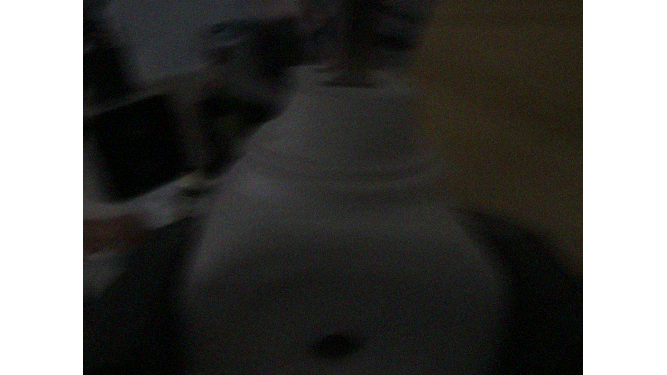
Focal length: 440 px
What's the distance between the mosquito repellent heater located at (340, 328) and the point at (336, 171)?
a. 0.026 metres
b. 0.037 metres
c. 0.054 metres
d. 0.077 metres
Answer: a
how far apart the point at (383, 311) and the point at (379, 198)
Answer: 0.018 metres
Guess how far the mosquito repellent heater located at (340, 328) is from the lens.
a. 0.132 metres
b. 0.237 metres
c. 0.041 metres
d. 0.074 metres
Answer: d
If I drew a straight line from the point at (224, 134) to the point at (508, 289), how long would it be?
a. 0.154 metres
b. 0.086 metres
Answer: a
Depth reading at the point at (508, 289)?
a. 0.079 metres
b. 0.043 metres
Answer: a
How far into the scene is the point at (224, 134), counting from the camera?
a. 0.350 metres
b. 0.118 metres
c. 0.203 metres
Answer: c
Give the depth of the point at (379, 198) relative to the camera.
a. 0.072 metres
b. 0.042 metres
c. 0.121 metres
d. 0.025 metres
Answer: a
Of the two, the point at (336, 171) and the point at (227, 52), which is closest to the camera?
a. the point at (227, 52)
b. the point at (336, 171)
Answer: b
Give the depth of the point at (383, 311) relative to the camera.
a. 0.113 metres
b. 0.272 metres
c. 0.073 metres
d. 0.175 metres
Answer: c
